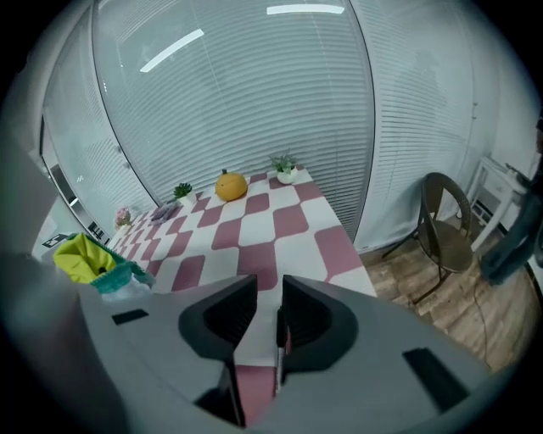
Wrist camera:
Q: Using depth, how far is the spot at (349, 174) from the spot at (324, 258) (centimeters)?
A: 48.9
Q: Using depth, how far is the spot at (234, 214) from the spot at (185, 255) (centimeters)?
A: 15.0
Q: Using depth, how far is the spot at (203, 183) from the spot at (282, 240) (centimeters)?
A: 47.5
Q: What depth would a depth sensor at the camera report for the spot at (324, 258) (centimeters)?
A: 17.2
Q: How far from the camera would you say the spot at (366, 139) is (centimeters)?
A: 40.2
